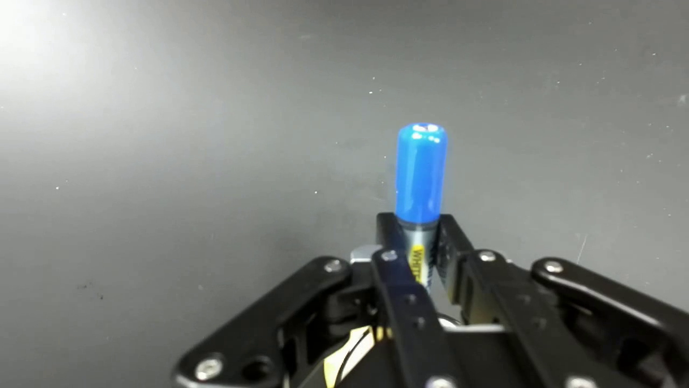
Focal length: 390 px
Now determine: the spot at pixel (365,371) or the spot at pixel (392,189), which is farther from the camera? Reply in plain English. The spot at pixel (392,189) is more distant.
What's the distance from my viewpoint to the spot at pixel (63,41)? A rough figure will do. Reply in plain English. I'd estimate 29 centimeters.
checking depth order, the spot at pixel (577,226) or the spot at pixel (117,346) nearer the camera? Reply in plain English. The spot at pixel (117,346) is nearer the lens.
